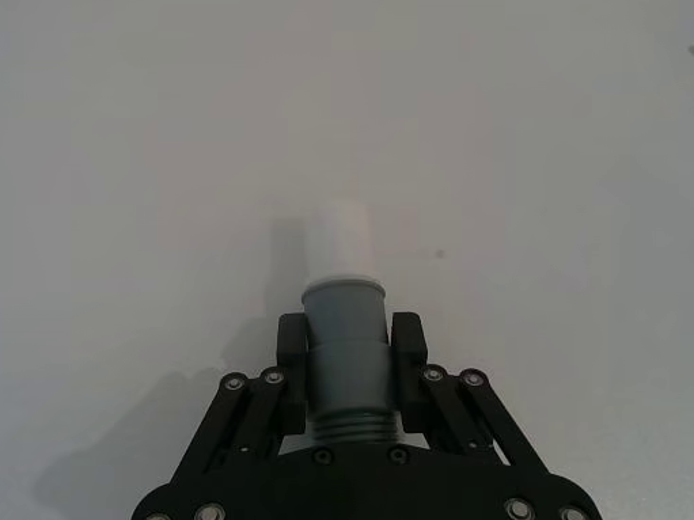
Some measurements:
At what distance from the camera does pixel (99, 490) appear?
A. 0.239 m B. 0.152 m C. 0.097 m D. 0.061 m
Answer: B
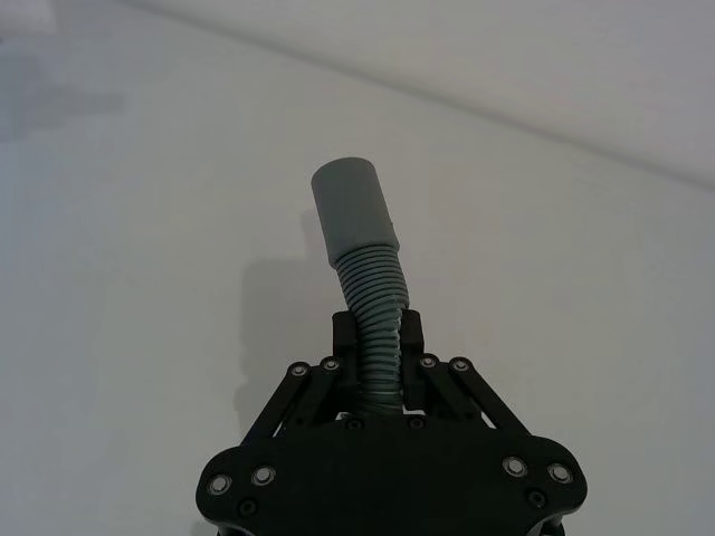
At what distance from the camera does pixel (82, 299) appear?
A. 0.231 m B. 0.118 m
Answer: A
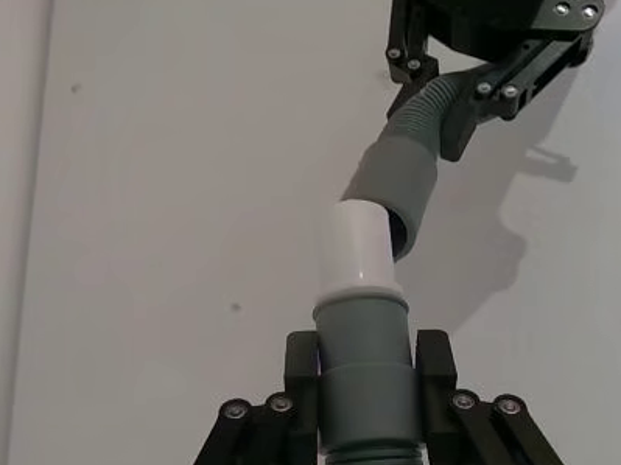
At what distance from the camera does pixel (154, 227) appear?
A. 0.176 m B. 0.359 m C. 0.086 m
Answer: B
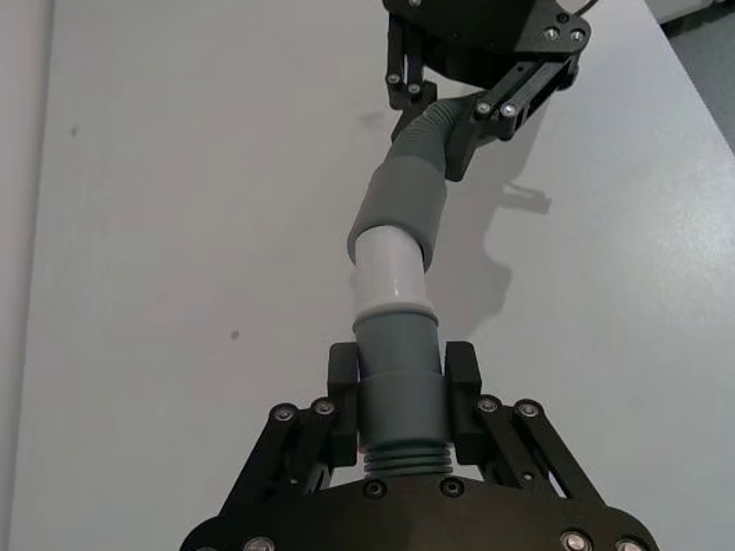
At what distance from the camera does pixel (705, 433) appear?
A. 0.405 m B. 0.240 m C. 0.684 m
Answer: B
